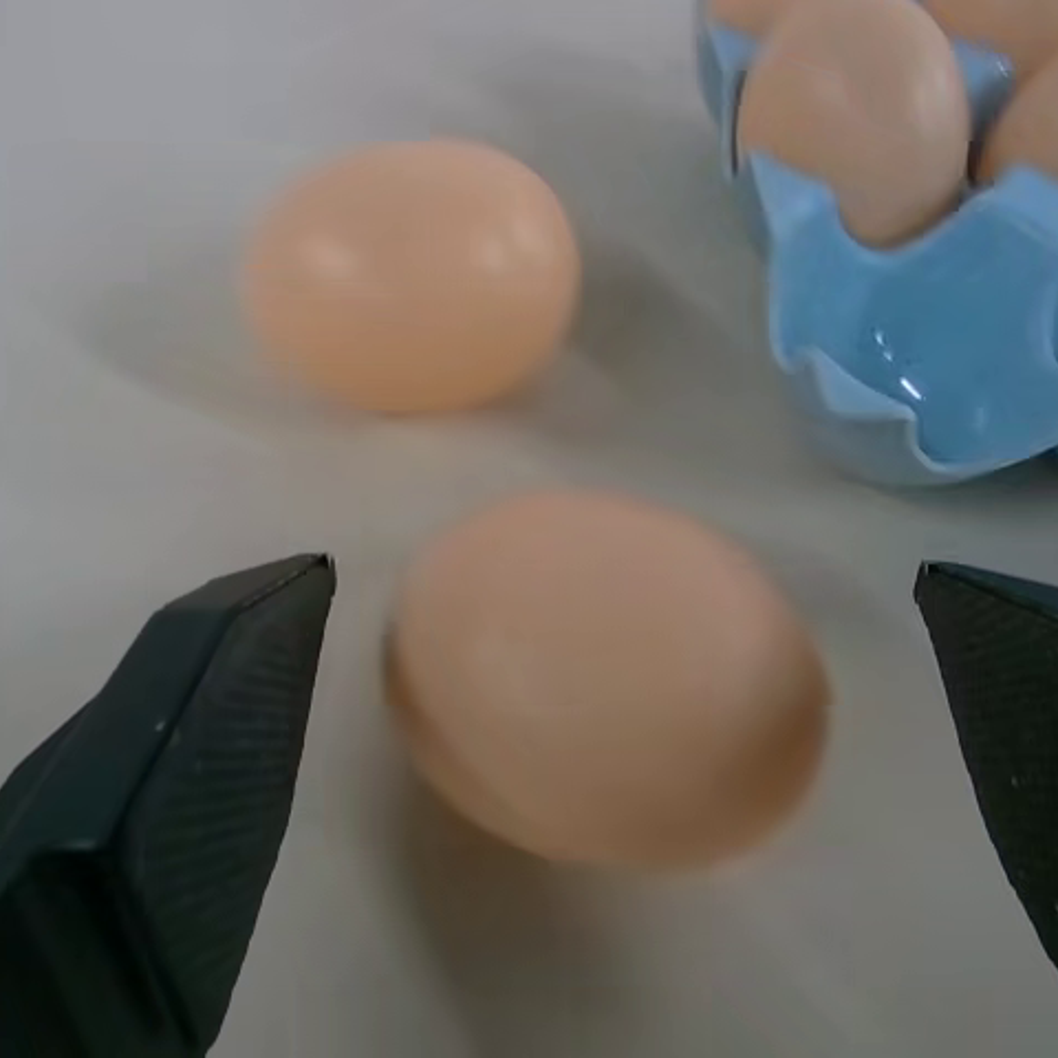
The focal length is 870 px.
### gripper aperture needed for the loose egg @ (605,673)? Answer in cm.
4.6 centimeters

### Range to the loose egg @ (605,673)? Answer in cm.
8.0 centimeters

